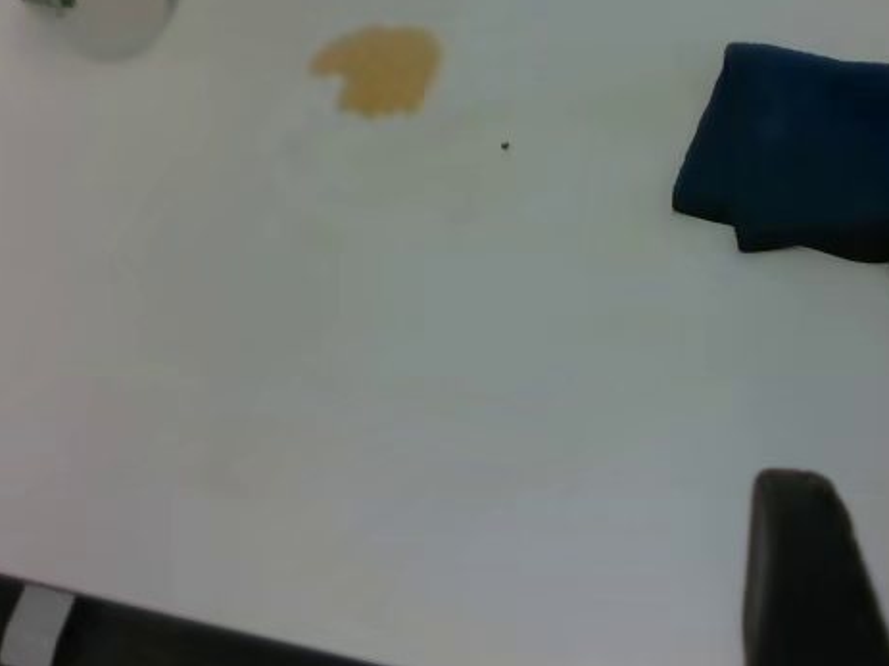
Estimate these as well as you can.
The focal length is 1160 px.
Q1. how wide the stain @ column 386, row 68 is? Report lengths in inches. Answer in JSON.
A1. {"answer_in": 2.7}

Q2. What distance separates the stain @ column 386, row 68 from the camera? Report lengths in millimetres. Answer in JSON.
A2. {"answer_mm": 621}

